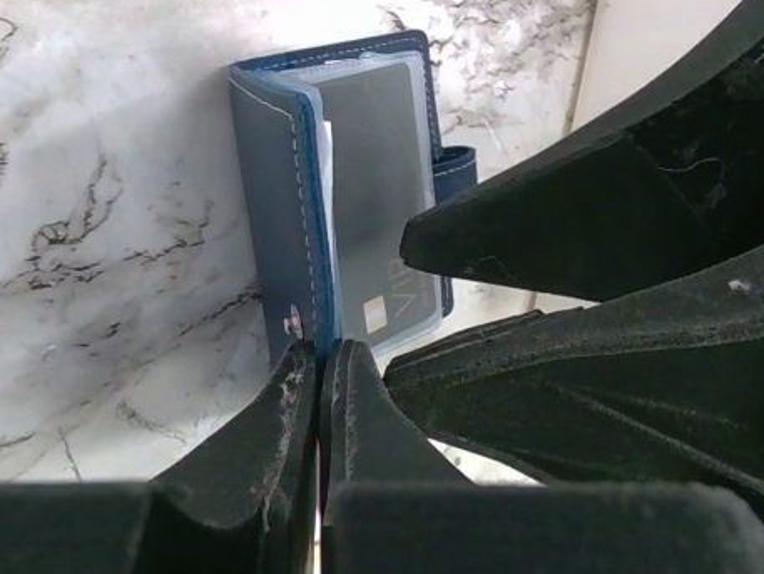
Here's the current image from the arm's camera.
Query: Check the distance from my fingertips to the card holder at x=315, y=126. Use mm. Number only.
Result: 47
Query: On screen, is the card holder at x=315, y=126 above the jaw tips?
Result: yes
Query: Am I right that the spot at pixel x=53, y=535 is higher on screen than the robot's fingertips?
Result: no
